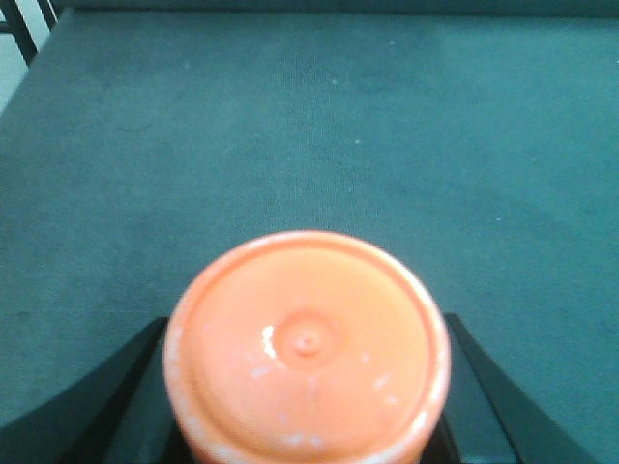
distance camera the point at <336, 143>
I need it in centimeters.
54.8 cm
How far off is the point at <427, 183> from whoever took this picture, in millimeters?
508 mm
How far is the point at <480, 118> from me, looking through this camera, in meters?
0.579 m
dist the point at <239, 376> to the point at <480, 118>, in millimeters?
564 mm
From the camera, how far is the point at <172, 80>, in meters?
0.628 m
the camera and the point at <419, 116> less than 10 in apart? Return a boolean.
False
